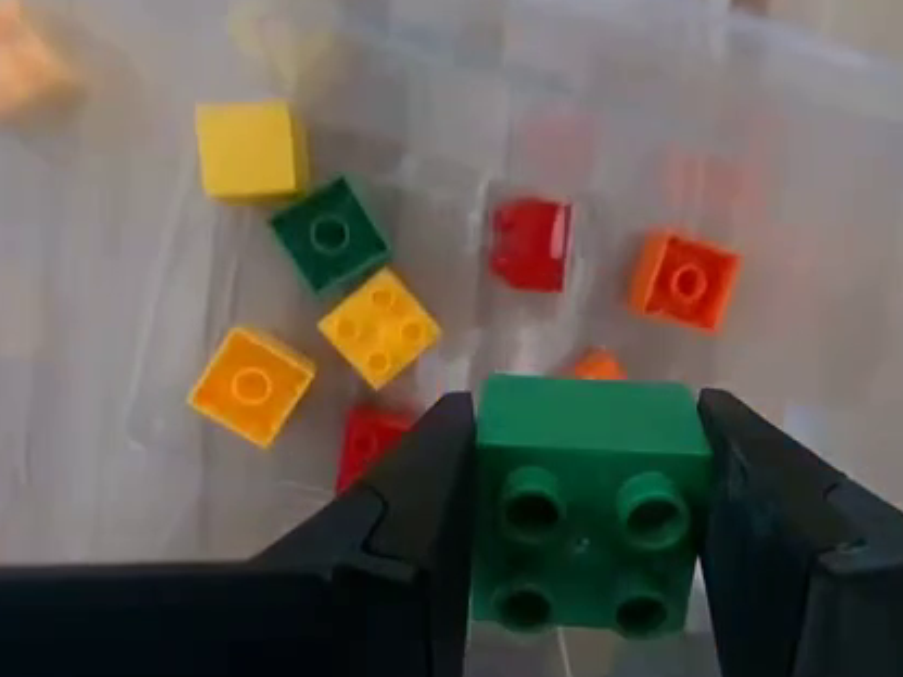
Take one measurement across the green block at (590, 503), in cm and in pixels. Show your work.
True size ≈ 3.3 cm
Edges: (584, 625), (597, 381)
Apparent size = √((597 − 584)² + (625 − 381)²) = 244 px
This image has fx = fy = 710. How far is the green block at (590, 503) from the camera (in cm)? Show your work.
Distance = focal length × true size ÷ apparent size = 710 × 3.3 ÷ 244 = 9.6 cm
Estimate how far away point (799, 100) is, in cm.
28.7
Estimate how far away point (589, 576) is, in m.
0.091
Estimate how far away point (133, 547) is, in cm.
27.1
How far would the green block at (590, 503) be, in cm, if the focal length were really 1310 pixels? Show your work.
Distance = focal length × true size ÷ apparent size = 1310 × 3.3 ÷ 244 = 17.7 cm
